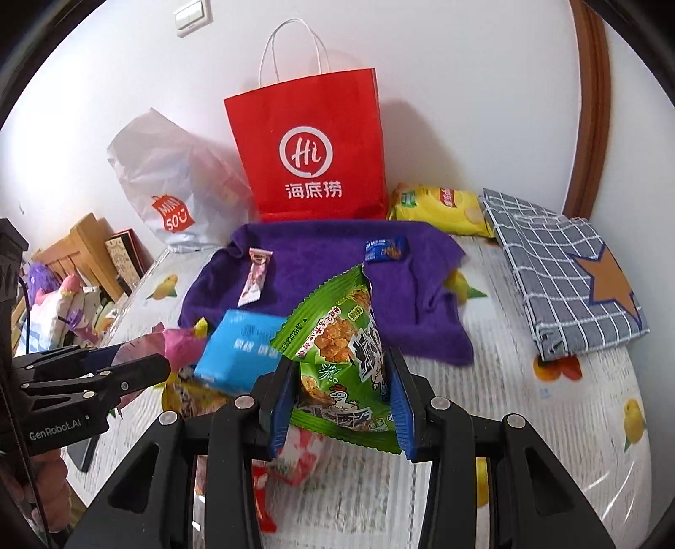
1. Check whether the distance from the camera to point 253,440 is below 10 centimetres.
Yep
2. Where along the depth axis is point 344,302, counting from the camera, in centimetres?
About 11 centimetres
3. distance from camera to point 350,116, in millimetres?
About 290 millimetres
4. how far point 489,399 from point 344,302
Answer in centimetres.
About 21 centimetres
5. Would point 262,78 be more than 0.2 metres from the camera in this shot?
Yep
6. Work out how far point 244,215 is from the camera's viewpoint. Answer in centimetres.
About 45 centimetres
